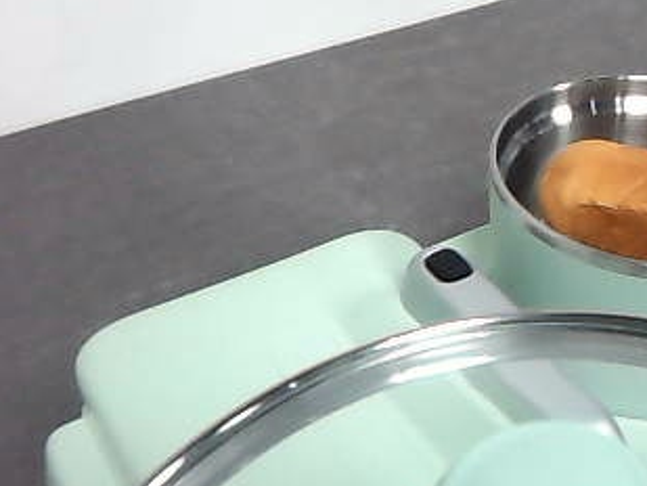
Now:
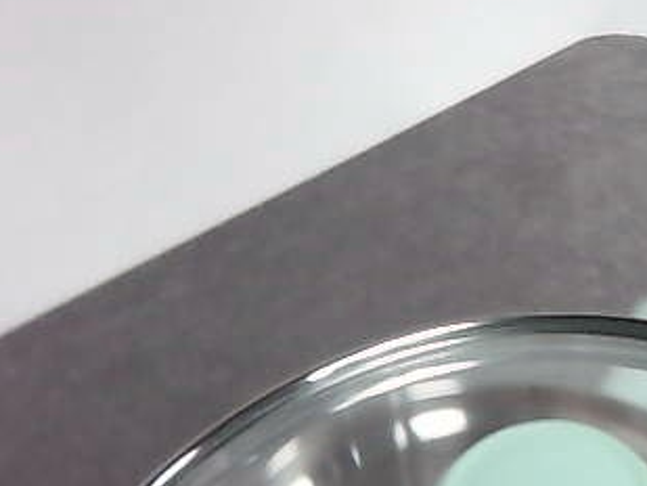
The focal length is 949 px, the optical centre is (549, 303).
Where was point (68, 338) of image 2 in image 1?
[375, 57]
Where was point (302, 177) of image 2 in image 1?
out of view
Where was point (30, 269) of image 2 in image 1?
[358, 3]
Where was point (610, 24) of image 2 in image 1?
out of view
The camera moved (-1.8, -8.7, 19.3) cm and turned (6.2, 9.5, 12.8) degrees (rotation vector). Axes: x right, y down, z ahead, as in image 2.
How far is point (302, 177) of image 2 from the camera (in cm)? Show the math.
In image 1: out of view, so can't triangulate
Estimated depth: about 70.3 cm
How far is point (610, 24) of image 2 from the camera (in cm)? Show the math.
In image 1: out of view, so can't triangulate
Estimated depth: about 94.8 cm
